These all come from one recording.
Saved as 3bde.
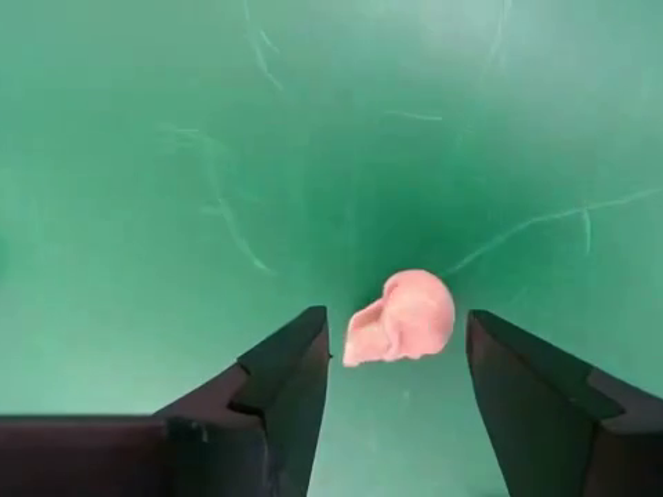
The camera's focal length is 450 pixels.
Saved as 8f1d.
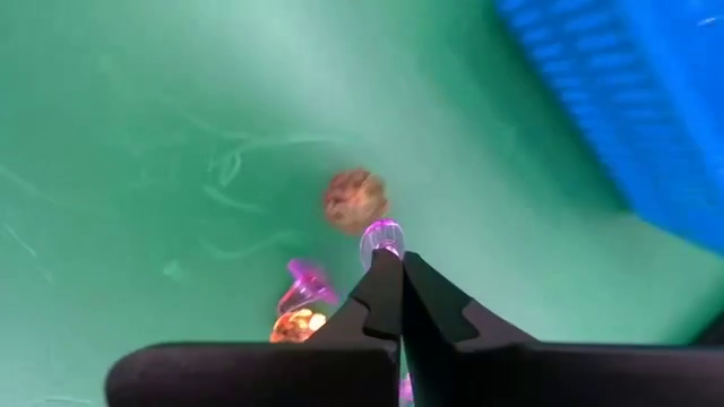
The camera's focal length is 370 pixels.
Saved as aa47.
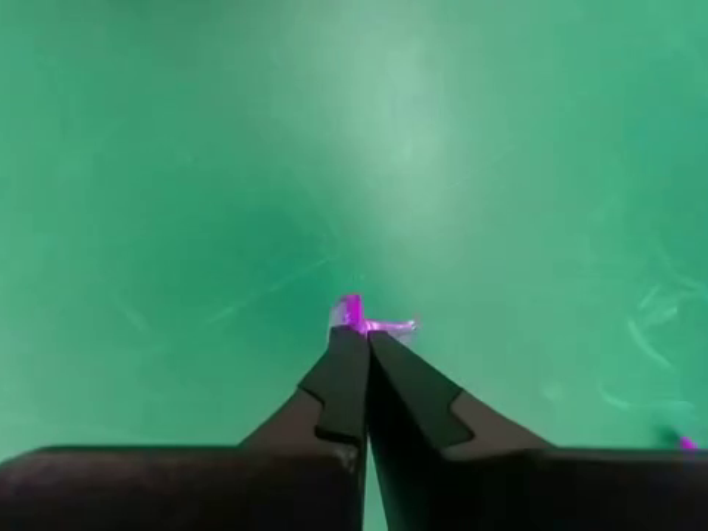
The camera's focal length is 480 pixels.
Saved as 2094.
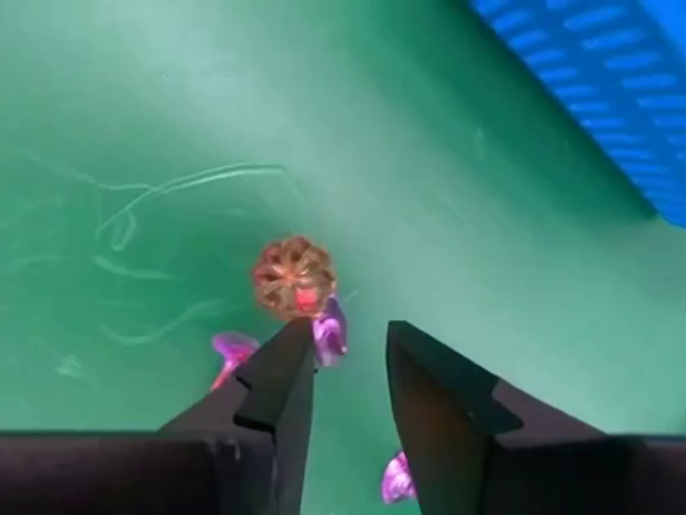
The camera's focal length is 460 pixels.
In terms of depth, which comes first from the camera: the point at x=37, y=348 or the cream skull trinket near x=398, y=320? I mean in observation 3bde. cream skull trinket near x=398, y=320
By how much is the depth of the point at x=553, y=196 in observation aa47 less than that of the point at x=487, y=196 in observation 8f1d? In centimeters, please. 2.2
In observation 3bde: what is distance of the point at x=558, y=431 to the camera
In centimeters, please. 6.2
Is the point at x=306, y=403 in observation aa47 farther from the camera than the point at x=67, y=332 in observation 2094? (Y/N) N.
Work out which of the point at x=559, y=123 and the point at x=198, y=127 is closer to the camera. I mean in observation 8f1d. point at x=198, y=127
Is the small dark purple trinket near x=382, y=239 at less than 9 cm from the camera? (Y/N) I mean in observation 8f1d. N.
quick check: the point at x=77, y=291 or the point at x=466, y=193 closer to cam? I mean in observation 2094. point at x=77, y=291
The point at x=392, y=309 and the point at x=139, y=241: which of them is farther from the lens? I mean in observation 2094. point at x=392, y=309
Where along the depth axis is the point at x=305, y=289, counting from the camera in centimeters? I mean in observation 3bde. 13.1
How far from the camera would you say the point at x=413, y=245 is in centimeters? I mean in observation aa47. 12.9
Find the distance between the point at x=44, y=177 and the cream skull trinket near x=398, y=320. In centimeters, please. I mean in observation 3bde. 11.3
